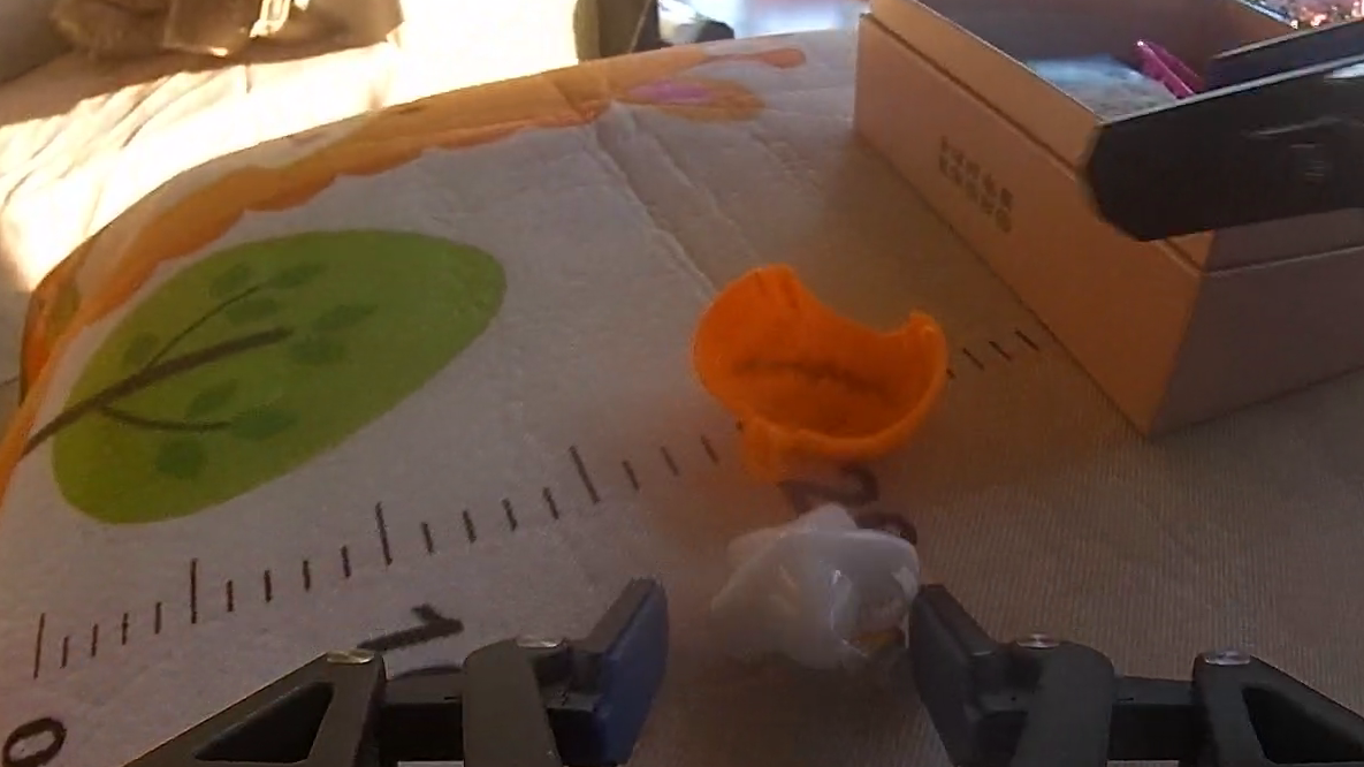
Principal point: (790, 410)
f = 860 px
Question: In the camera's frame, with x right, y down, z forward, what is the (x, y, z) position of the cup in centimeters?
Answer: [0.9, -0.3, 20.3]

